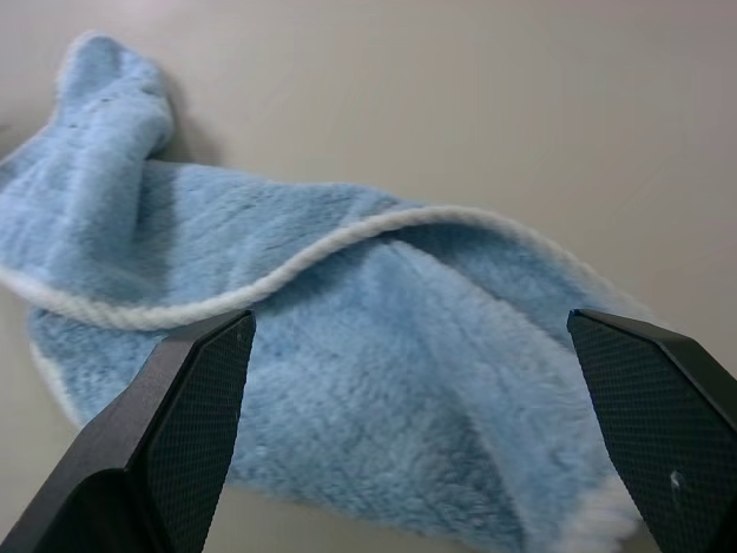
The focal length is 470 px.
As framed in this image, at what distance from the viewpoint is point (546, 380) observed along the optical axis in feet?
0.378

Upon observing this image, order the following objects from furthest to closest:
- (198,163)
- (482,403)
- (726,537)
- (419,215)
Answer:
(198,163) → (419,215) → (482,403) → (726,537)

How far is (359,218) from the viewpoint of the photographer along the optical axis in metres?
0.171

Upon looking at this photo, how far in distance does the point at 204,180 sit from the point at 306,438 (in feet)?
0.417

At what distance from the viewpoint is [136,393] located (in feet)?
0.212

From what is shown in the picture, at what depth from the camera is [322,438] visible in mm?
138

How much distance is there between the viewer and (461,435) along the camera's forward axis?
0.429ft

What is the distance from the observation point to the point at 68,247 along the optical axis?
17.8cm

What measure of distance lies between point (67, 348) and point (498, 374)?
0.510ft

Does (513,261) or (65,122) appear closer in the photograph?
(513,261)

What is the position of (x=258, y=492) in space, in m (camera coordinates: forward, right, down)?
(0.145, -0.034, 0.068)

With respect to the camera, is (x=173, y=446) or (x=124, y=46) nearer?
(x=173, y=446)

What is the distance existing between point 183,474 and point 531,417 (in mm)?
79

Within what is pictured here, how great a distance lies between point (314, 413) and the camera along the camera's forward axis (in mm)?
142

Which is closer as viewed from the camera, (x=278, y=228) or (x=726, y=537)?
(x=726, y=537)

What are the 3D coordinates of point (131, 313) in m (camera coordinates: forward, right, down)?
(0.171, -0.088, 0.014)

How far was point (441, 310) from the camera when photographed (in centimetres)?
14.0

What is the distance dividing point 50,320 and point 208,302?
0.063m

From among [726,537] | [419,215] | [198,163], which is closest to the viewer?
[726,537]

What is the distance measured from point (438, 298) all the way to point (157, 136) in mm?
176

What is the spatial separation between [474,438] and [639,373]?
0.061m

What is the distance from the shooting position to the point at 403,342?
15.0 centimetres

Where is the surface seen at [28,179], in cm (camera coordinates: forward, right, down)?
(24.1, -17.9, -5.1)
